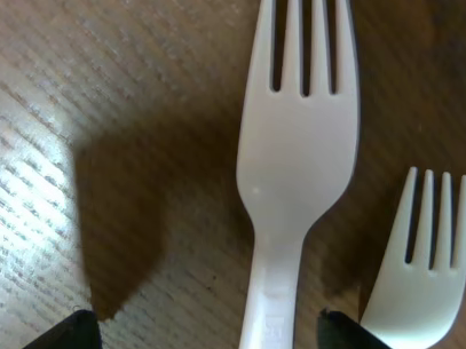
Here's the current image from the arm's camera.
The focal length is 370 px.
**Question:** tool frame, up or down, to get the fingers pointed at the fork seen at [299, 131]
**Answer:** In gripper coordinates, pointing straight at the fork seen at [299, 131] requires the gripper to move up.

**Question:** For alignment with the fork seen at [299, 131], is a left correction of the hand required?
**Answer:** Nope.

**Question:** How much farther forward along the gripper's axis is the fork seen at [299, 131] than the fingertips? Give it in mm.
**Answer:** The forward distance from the fingertips along the gripper's pointing direction to the fork seen at [299, 131] is 15 mm.

